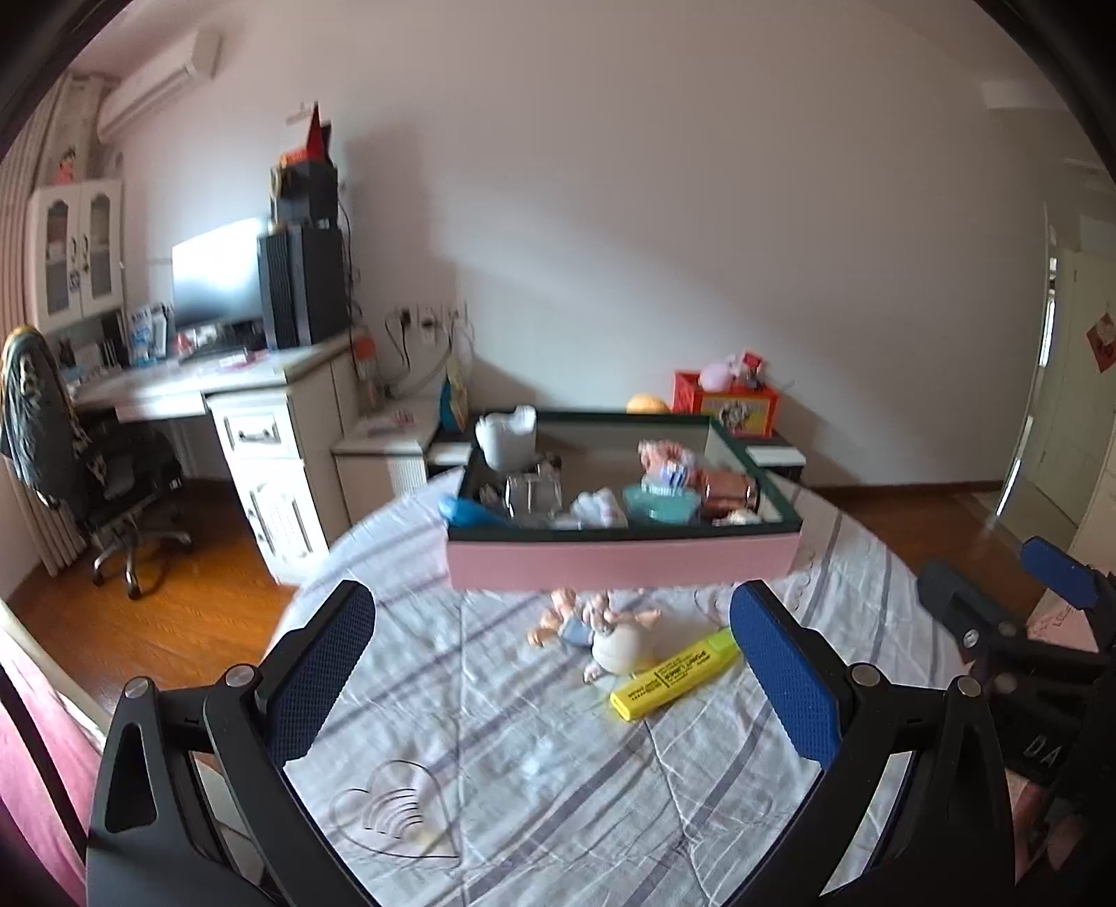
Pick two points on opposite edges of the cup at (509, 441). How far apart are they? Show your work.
Physical size ≈ 5.2 cm
Edge pixels: (481, 448), (536, 435)
Size in pixels = sqrt((536 - 481)^2 + (448 - 435)^2) = 57 px
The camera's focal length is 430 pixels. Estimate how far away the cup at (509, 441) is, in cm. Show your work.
Depth = focal length * physical size / size in pixels = 430 * 5.2 / 57 = 39.2 cm
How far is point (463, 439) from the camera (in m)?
1.303
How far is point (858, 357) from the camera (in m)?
1.435
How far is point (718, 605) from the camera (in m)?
0.300
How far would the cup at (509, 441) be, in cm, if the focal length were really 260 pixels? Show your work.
Depth = focal length * physical size / size in pixels = 260 * 5.2 / 57 = 23.7 cm
